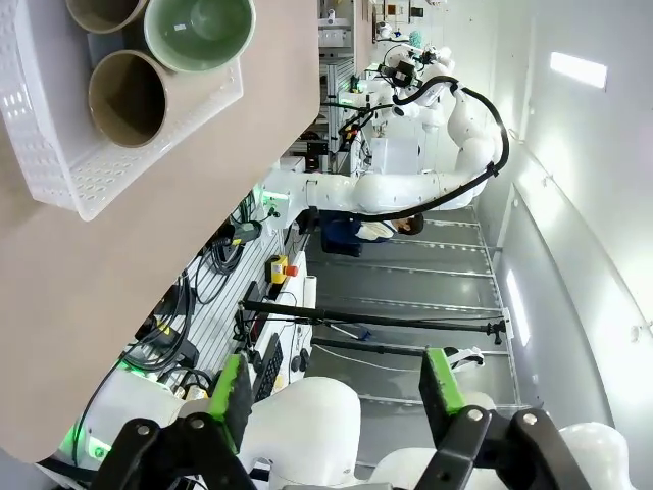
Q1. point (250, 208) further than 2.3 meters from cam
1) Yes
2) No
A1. 2)

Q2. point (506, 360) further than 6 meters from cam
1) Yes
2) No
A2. 2)

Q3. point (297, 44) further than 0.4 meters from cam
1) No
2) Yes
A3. 2)

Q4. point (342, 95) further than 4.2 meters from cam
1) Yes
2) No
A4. 2)

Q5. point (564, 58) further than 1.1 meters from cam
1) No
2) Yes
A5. 2)

